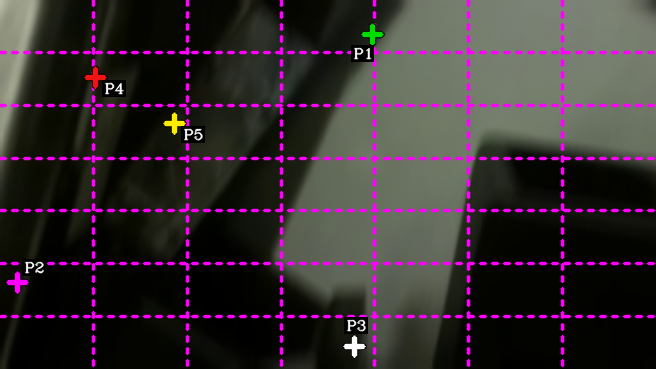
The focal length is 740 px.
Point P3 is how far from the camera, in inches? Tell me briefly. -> 5.3 in from the camera.
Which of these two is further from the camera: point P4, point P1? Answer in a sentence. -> That would be point P1.
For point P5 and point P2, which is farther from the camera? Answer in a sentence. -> That's point P5.
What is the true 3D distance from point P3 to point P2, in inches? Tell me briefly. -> approx 2.3 in
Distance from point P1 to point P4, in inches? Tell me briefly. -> Best guess: 2.7 in.
